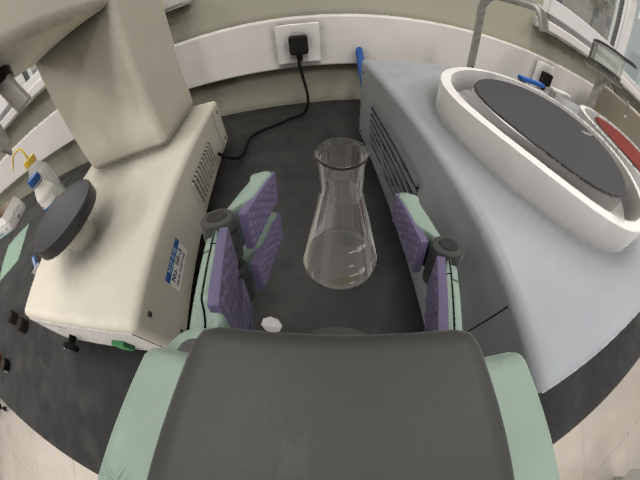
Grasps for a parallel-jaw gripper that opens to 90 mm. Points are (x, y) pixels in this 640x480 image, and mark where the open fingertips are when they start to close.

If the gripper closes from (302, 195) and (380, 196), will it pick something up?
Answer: Yes

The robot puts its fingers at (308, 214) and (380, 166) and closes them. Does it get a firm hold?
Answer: Yes

